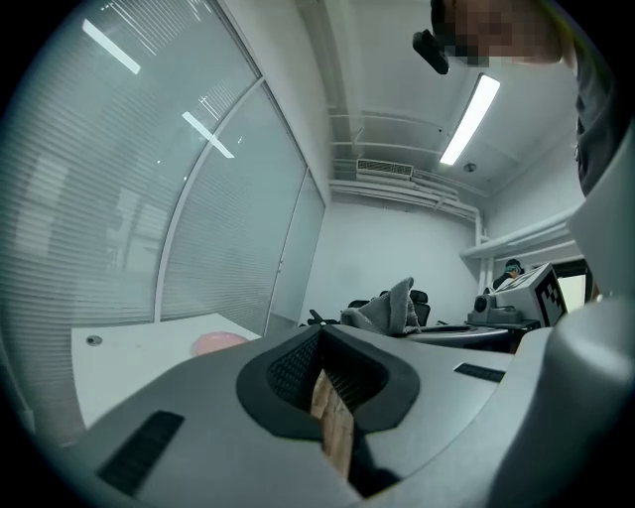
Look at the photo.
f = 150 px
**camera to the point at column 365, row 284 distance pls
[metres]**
It's roughly 2.292 m from the lens.

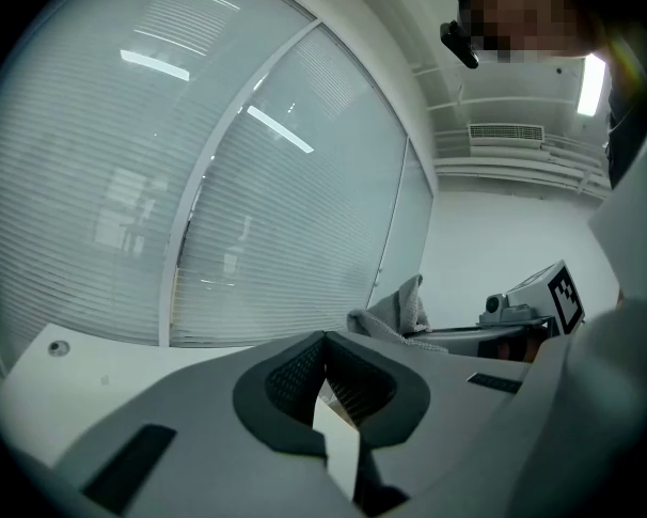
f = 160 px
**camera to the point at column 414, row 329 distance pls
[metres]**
It's roughly 0.111 m from the lens.

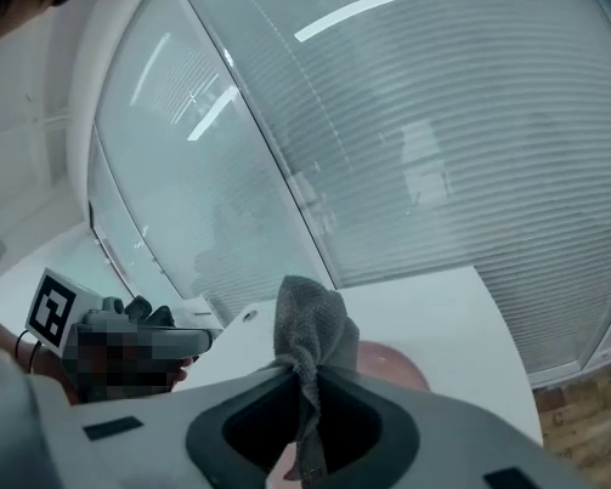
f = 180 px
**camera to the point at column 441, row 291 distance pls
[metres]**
It's roughly 0.316 m from the lens.

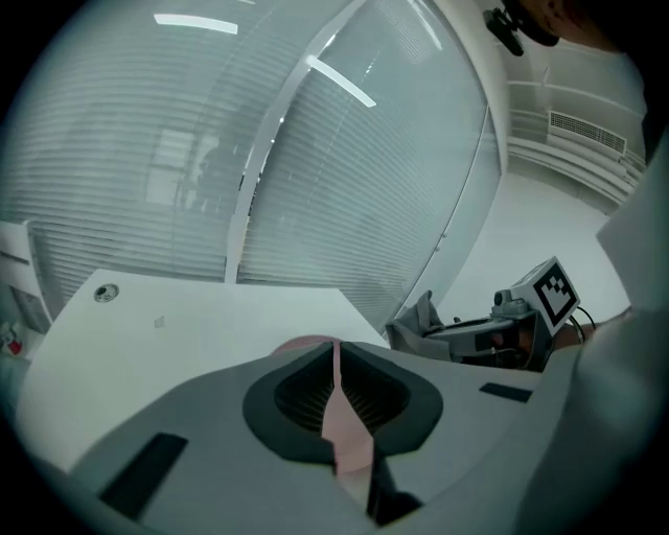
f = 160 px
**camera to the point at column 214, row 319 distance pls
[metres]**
It's roughly 0.274 m from the lens.

